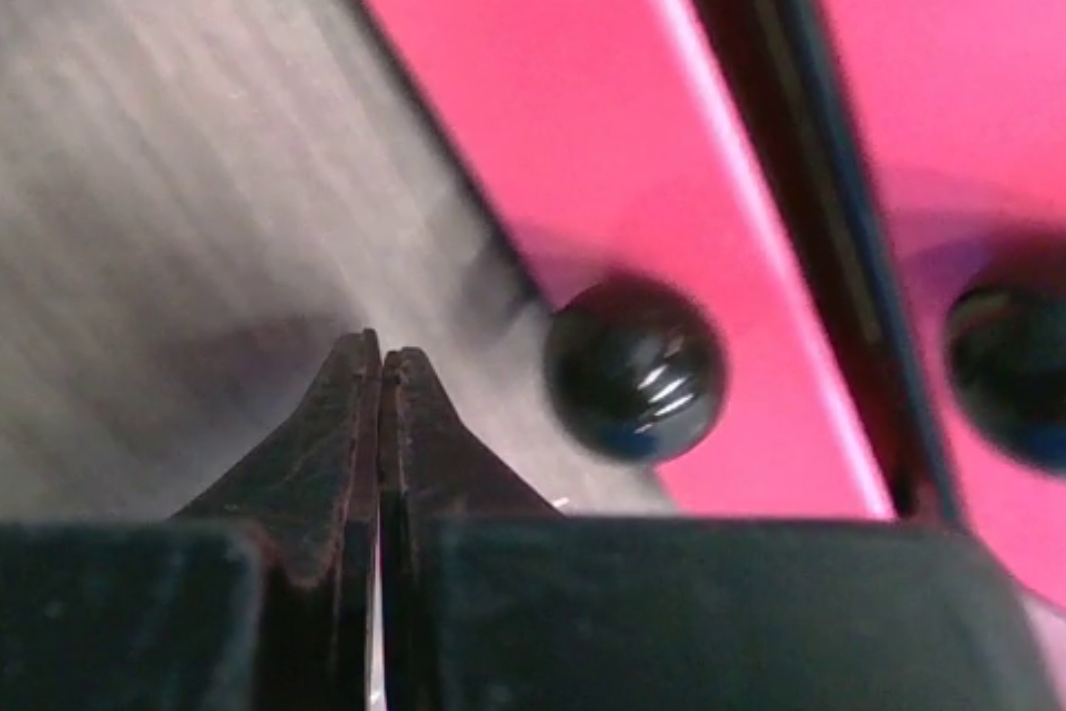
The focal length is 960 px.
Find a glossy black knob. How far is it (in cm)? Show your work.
Location: (634, 367)
Endpoints: (598, 284), (672, 456)
Apparent span = sqrt((672 - 598)^2 + (456 - 284)^2) = 187 px
Actual span: about 3.1 cm
Depth = focal length * actual span / apparent span = 960 * 3.1 / 187 = 15.9 cm
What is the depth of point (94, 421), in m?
0.130
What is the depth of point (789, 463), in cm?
17.0
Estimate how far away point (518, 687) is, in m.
0.032
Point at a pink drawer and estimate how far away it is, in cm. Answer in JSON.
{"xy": [565, 52], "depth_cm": 13.3}
